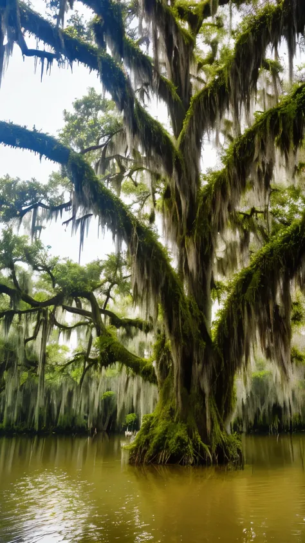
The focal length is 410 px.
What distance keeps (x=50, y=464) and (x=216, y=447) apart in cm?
370

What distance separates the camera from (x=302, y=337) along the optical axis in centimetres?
1386

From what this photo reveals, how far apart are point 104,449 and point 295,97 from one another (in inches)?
458

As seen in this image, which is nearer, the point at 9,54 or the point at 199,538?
the point at 199,538

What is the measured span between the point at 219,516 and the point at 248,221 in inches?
330

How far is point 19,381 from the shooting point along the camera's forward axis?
1689 cm

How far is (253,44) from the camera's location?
8320mm

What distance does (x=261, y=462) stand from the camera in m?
8.70

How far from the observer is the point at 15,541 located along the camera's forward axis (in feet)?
10.1

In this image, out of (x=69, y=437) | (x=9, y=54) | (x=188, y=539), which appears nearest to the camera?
(x=188, y=539)

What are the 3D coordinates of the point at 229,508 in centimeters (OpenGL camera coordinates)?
(77, -237, -411)

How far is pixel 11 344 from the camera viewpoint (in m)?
15.9

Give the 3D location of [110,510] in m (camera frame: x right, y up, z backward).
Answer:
(-0.42, -2.41, -4.14)

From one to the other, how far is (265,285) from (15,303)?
7.99m

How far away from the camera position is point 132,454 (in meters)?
8.62

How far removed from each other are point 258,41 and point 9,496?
899cm

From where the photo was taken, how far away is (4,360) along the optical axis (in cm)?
1608

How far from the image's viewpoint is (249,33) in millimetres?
8352

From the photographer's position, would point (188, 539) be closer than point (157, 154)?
Yes

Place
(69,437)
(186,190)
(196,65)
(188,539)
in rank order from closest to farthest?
(188,539) → (186,190) → (196,65) → (69,437)

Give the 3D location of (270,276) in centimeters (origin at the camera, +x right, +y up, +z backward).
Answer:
(232, -10, -805)

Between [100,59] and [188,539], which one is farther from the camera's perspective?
[100,59]

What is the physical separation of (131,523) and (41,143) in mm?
6754
